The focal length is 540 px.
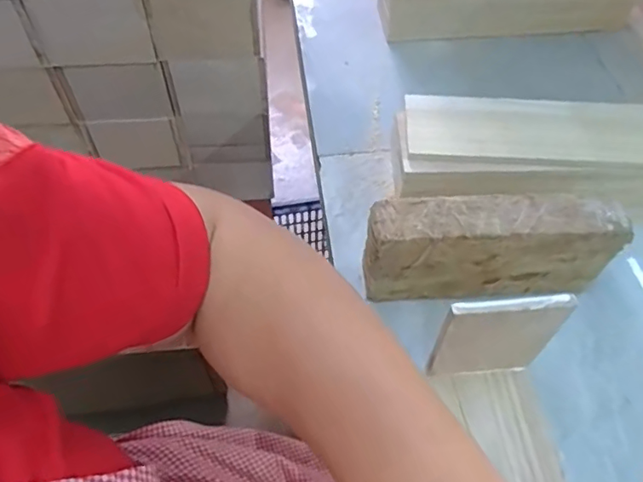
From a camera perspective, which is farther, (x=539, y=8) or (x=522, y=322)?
(x=539, y=8)

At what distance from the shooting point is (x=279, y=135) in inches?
64.95

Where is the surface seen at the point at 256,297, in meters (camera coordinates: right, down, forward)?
(-0.031, 0.027, 0.256)

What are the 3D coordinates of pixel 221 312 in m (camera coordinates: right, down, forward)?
(-0.048, 0.034, 0.258)

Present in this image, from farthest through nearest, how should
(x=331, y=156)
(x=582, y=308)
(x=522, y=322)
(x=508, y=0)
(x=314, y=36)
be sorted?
(x=314, y=36), (x=508, y=0), (x=331, y=156), (x=582, y=308), (x=522, y=322)

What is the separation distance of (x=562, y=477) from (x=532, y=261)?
0.553ft

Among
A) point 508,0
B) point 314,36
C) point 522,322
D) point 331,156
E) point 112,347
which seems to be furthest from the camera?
point 314,36

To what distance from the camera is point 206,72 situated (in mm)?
676

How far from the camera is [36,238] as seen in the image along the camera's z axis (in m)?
0.192

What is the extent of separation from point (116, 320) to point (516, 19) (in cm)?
67.8

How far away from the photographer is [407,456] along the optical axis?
0.202 m

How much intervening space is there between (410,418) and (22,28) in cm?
62.4

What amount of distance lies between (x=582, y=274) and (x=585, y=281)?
0.038 ft

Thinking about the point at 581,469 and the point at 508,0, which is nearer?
the point at 581,469

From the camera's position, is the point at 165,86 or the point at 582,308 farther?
the point at 165,86

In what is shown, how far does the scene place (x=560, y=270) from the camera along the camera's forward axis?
1.531 ft

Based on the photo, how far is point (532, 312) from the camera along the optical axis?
14.45 inches

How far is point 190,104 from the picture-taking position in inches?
28.18

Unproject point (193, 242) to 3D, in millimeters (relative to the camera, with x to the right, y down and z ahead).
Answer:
(-60, 1, 253)

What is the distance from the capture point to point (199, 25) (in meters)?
0.629

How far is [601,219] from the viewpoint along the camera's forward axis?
0.432 m

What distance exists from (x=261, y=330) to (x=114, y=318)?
6.5 cm

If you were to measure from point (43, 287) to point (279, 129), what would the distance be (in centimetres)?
152.1
